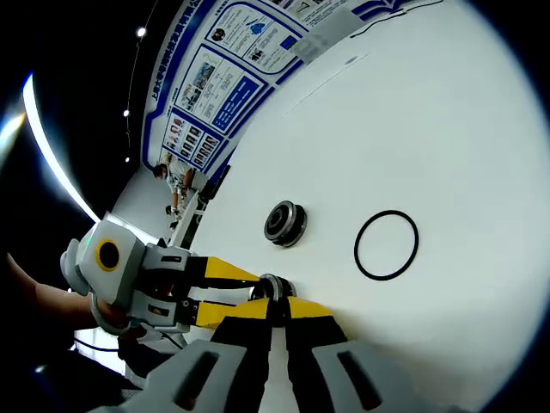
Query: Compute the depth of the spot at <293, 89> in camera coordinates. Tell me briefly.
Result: It's 57.5 cm away.
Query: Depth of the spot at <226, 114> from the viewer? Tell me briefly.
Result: About 230.0 cm.
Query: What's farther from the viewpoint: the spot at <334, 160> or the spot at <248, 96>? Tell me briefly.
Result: That's the spot at <248, 96>.
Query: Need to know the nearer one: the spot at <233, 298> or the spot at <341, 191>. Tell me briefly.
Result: It looks like the spot at <341, 191> is nearer.
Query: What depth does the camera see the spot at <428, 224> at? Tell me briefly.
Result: About 7.6 cm from the camera.
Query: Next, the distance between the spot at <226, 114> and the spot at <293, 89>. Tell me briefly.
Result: It's about 214.0 cm.
